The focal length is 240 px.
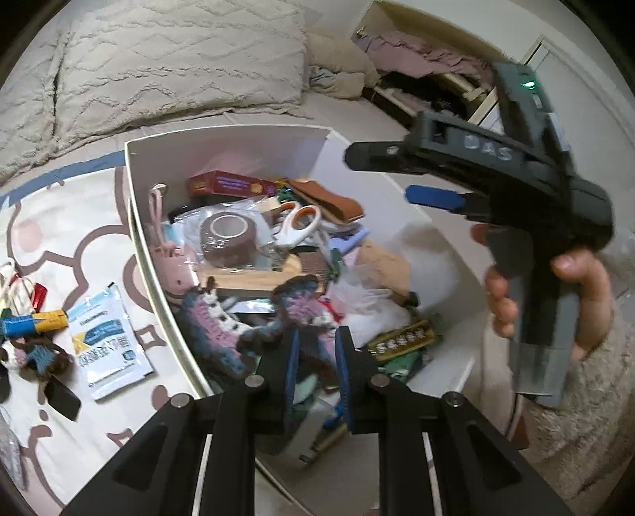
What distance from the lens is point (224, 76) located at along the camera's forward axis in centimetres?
39.1

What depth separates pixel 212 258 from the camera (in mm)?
166

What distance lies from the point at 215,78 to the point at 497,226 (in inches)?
23.07

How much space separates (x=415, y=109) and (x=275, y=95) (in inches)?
28.75

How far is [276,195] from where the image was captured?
26.7cm

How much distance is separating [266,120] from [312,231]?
0.423 metres

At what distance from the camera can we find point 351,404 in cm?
7.2

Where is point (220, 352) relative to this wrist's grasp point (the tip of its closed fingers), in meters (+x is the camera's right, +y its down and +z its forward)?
(-0.059, 0.015, 0.009)

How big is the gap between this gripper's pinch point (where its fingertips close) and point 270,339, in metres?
0.024

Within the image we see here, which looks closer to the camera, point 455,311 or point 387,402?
point 387,402

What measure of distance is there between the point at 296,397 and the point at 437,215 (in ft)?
1.781

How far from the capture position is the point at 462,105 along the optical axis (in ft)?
2.554

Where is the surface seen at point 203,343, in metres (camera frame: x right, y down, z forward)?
(-0.073, 0.046, 0.143)

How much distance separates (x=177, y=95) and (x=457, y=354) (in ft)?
2.053

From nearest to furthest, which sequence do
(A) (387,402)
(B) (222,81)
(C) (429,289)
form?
(A) (387,402)
(C) (429,289)
(B) (222,81)

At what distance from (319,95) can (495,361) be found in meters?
0.971

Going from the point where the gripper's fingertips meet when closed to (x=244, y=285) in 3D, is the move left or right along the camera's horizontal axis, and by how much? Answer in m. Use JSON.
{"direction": "left", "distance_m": 0.051}

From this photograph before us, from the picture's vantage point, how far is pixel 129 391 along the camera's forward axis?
0.137 m

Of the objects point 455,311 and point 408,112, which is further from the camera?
point 408,112

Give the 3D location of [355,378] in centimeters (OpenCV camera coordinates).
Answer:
(1.5, 3.9, 8.3)

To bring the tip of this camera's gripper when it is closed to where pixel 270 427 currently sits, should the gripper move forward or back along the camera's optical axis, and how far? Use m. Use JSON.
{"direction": "back", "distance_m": 0.065}

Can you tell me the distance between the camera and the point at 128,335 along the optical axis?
16.0 cm

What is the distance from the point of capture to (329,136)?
0.981 feet

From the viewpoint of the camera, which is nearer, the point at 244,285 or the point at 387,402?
the point at 387,402

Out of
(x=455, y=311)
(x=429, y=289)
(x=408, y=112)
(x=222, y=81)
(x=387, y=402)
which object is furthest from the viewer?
(x=408, y=112)

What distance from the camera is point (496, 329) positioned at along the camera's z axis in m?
0.124

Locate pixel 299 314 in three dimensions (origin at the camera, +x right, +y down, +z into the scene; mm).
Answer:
(-9, 25, 144)
